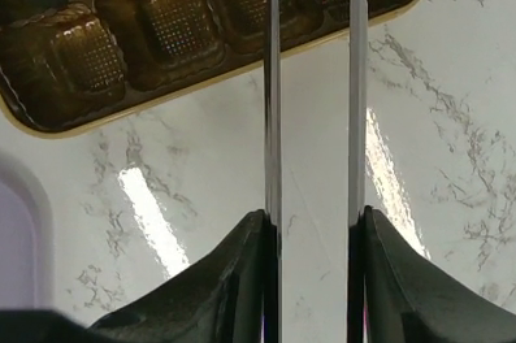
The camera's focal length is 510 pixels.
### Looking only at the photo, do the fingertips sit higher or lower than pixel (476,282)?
The fingertips are higher in the photo.

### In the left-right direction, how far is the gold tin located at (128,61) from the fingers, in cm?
My estimate is 7.8 cm left.

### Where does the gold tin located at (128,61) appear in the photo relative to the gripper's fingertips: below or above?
In the photo, the gold tin located at (128,61) is above the gripper's fingertips.

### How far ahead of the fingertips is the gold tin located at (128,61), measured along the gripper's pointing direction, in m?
Approx. 0.086 m.

